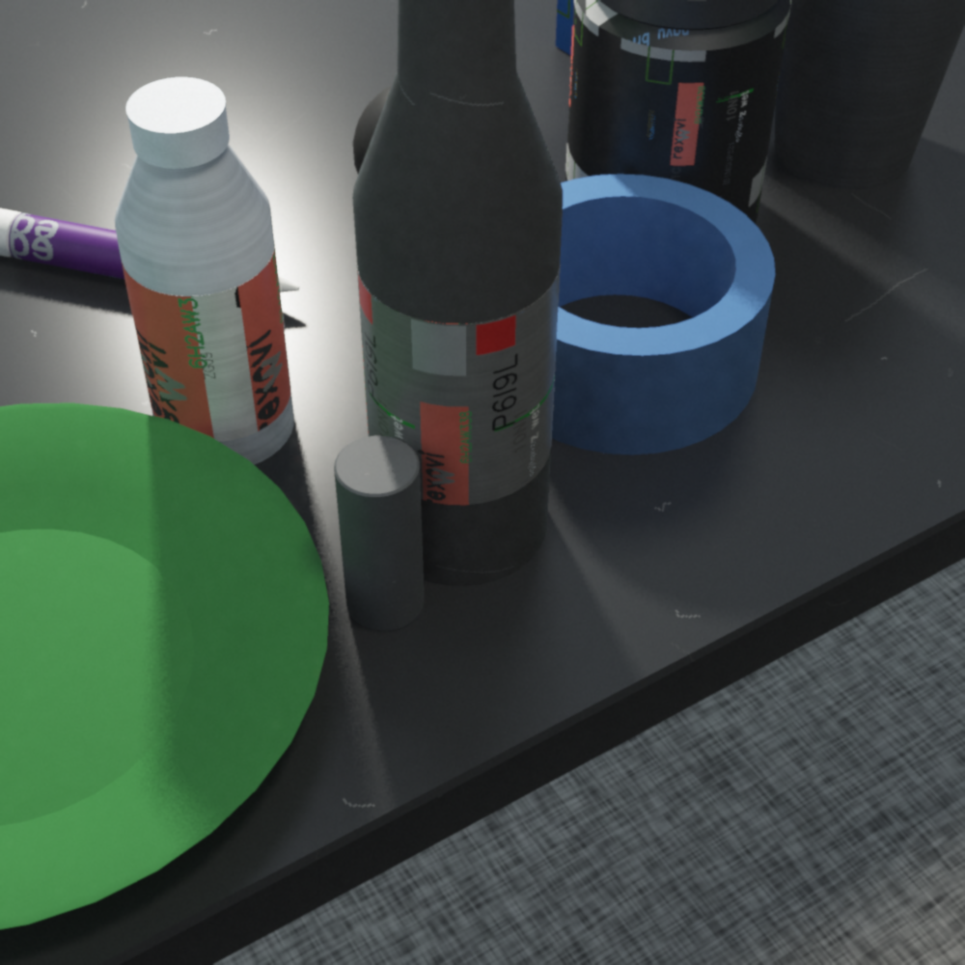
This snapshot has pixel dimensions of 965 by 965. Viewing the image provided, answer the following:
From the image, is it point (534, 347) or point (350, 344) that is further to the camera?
point (350, 344)

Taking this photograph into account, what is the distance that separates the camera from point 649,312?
0.64 meters

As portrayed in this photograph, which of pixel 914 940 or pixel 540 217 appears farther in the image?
pixel 914 940

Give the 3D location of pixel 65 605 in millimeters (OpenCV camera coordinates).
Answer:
(-136, 40, 526)

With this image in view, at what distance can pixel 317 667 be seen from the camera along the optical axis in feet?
1.60

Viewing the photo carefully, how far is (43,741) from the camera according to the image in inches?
19.26

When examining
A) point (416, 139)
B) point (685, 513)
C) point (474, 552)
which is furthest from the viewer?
point (685, 513)

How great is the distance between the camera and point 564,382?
1.848 feet

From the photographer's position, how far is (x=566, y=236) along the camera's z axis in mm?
613

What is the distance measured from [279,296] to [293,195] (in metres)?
0.15

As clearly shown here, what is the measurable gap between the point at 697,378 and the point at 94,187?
289 millimetres

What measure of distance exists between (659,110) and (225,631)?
0.25 metres

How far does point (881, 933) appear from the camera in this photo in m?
1.27

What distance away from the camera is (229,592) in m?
0.52

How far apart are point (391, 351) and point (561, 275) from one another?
0.17 m

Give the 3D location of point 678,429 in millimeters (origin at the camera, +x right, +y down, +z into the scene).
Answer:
(70, -19, 575)

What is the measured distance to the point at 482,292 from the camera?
44.7 cm
